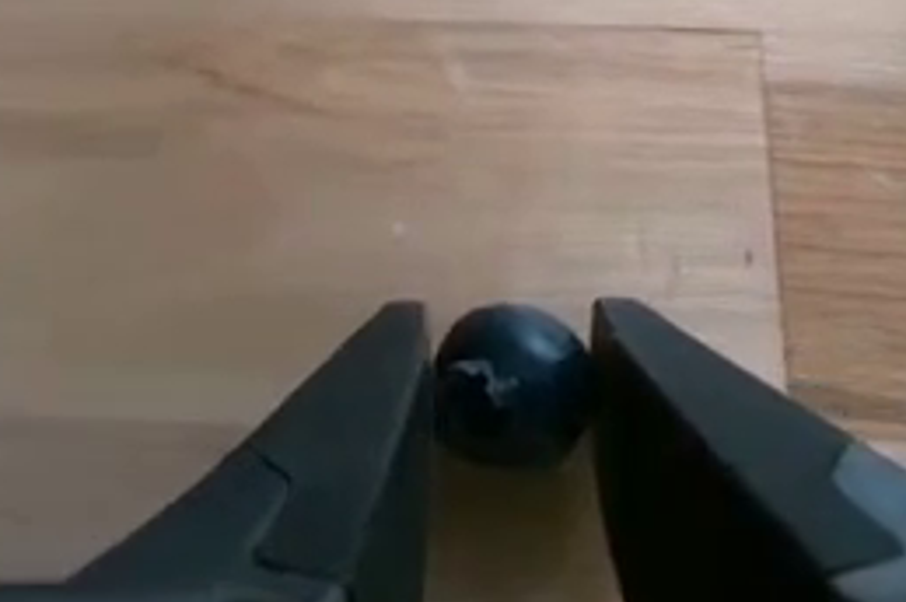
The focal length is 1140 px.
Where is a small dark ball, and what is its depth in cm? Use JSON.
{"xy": [512, 397], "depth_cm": 10.2}
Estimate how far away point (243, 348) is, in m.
0.113
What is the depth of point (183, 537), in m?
0.063
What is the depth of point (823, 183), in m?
0.120
